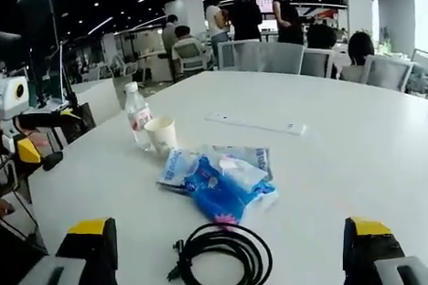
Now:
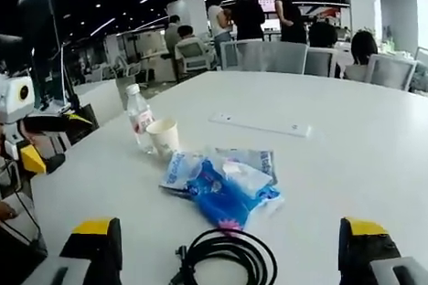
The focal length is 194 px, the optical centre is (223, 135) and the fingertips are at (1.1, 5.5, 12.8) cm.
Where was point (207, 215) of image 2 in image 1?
[204, 210]
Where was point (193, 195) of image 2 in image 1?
[190, 191]
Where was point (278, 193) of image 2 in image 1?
[273, 188]
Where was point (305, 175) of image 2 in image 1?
[300, 172]
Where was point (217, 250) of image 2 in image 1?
[213, 244]
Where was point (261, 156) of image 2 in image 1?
[256, 153]
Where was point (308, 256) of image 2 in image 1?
[303, 250]
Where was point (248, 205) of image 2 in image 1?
[244, 200]
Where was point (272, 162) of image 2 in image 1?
[268, 158]
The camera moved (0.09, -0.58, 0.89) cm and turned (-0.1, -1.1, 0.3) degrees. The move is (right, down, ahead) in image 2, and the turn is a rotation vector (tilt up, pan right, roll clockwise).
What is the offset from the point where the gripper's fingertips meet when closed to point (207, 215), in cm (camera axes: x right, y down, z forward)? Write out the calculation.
Same point in image 1: (204, 210)
Lens distortion: small
Without the rotation = (204, 210) rotated by (0.1, 1.1, -0.3) degrees = (208, 210)
Parallax in y = 210 - 215 = -5 px, too small to triangulate
Depth by eye ≈ 29.6 cm
Right of the camera ≈ -2.7 cm
Down from the camera ≈ 12.9 cm
Offset = (right, down, depth) - fingertips = (-2.7, 12.9, 29.6) - (1.1, 5.5, 12.8) = (-3.8, 7.4, 16.8) cm
Between the fingers? no
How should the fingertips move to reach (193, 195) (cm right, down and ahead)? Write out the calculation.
Same point in image 1: (190, 191)
Lens distortion: small
Without the rotation = (190, 191) rotated by (0.1, 1.1, -0.3) degrees = (194, 191)
Parallax in y = 191 - 195 = -4 px, too small to triangulate
Depth by eye ≈ 31.2 cm
Right of the camera ≈ -5.1 cm
Down from the camera ≈ 10.1 cm
Offset = (right, down, depth) - fingertips = (-5.1, 10.1, 31.2) - (1.1, 5.5, 12.8) = (-6.2, 4.6, 18.4) cm
Between the fingers? no
